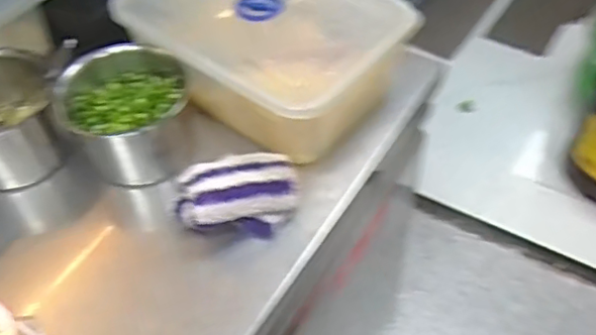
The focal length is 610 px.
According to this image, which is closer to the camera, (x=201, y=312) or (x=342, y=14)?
(x=201, y=312)

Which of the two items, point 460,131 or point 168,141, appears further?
point 460,131

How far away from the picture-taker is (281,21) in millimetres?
697

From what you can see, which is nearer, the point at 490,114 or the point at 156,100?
the point at 156,100

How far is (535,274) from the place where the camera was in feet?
4.977

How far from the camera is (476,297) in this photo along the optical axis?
1.473 meters

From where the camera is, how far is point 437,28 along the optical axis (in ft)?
8.164

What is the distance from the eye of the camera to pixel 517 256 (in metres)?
1.554

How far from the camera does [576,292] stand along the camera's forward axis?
57.87 inches

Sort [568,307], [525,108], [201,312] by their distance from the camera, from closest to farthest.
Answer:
1. [201,312]
2. [568,307]
3. [525,108]

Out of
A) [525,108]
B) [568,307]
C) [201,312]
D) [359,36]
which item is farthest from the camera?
[525,108]

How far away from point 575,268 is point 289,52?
117.3 cm

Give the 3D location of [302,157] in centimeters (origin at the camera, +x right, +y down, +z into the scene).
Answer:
(0.5, -1.1, 67.3)

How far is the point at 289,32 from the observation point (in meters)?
0.683

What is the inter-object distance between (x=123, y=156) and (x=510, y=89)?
1.452m

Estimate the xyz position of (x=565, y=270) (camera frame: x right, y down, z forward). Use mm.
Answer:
(665, 258, 1524)

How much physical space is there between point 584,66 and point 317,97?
4.584ft

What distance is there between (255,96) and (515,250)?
1166 mm

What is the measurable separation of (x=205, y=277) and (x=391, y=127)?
0.889ft

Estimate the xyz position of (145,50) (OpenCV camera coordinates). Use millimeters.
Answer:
(-161, -123, 647)

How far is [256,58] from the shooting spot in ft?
2.144

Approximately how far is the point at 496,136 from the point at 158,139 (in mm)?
1402

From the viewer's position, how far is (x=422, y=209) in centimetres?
157.8
